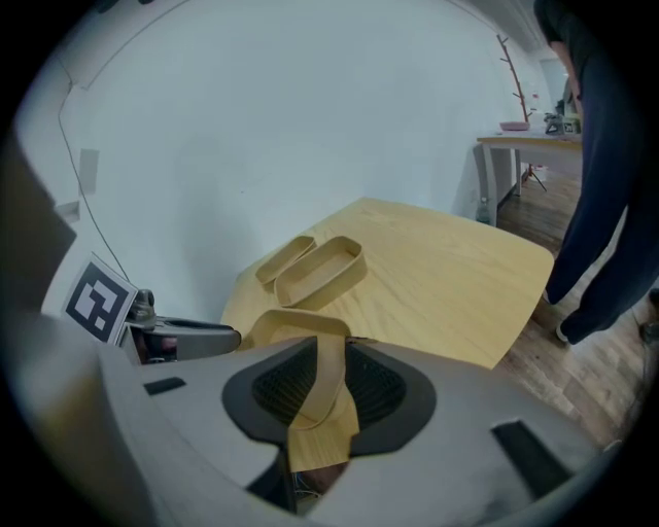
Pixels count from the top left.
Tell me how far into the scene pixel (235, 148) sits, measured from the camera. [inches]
15.7 inches or so.
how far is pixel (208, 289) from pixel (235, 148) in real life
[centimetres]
They're about 56.1 centimetres apart.
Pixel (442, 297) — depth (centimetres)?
About 16.3 centimetres from the camera.
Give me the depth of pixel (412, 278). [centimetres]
About 20.7 centimetres from the camera.
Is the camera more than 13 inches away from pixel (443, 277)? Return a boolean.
False
